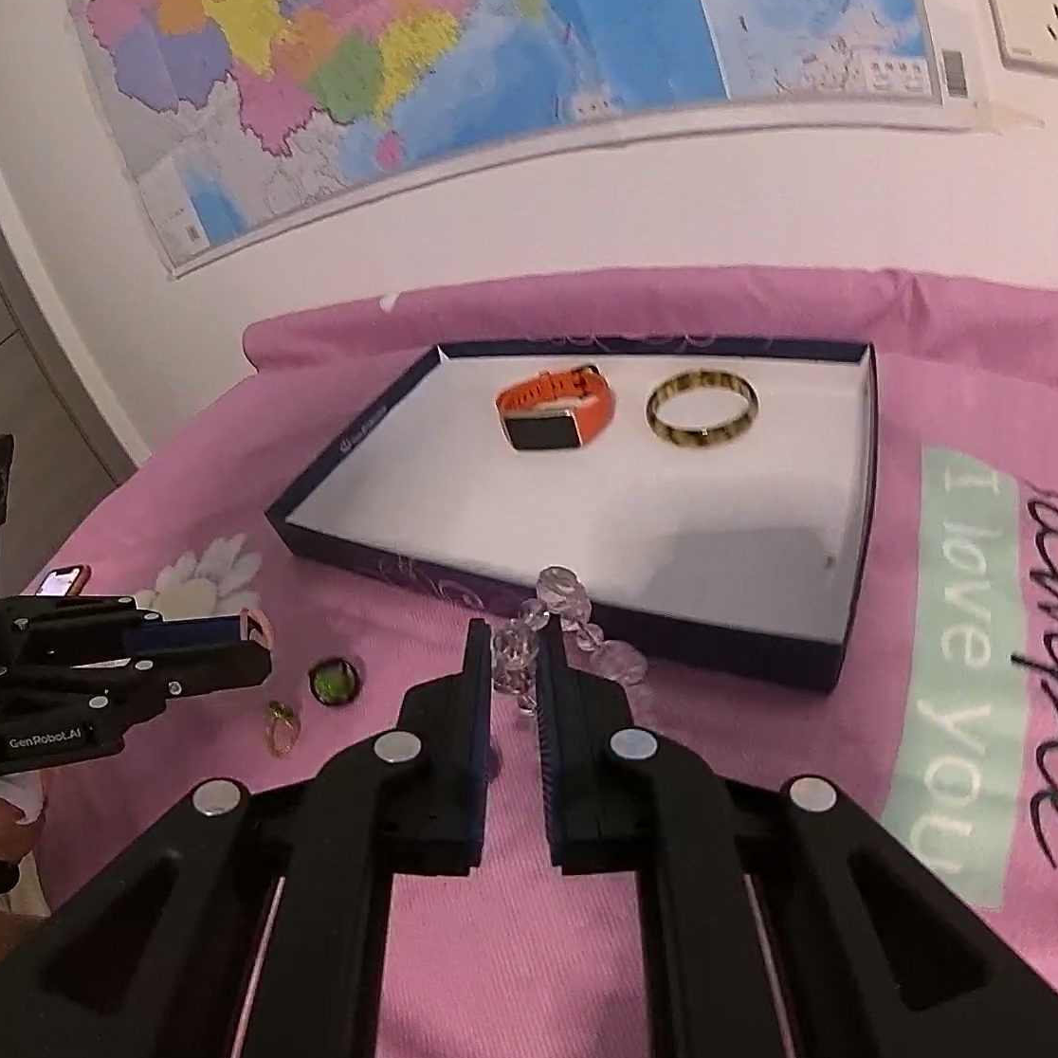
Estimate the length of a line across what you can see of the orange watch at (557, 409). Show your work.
Physical size: about 6.4 cm
Opposite edges: (500, 420), (614, 400)
Apparent size = sqrt((614 - 500)^2 + (420 - 400)^2) = 116 px
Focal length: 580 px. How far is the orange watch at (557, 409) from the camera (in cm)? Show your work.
Depth = focal length * physical size / apparent size = 580 * 6.4 / 116 = 32.0 cm
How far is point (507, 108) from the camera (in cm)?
34.8
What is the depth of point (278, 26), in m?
0.363
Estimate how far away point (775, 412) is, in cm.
28.2
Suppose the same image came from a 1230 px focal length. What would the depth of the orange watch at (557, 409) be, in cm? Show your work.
Depth = focal length * physical size / apparent size = 1230 * 6.4 / 116 = 67.9 cm
